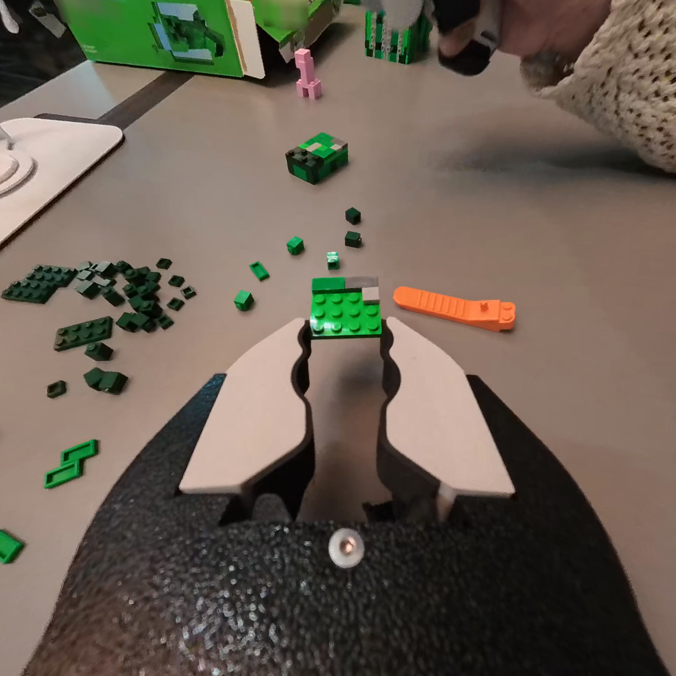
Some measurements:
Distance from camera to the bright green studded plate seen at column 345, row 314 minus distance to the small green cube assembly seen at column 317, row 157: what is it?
approx. -12.3 cm
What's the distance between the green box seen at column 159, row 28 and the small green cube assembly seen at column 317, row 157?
approx. 32.6 cm
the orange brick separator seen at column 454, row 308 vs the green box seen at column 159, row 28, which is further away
the green box
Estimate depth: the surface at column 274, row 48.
approx. 37.1 cm
